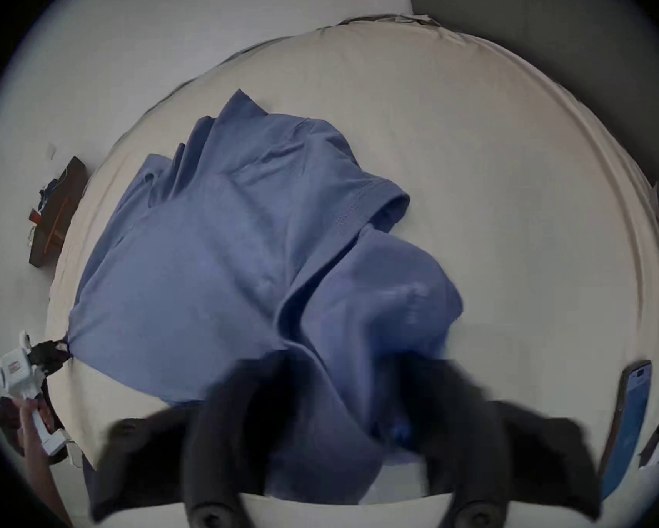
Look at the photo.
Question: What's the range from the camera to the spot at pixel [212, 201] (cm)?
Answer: 21.3 cm

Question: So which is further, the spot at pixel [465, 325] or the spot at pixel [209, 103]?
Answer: the spot at pixel [209, 103]

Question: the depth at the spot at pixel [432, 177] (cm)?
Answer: 14.9 cm

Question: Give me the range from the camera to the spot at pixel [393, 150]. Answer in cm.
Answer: 16.8 cm

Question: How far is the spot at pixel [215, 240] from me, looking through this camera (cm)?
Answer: 19.6 cm

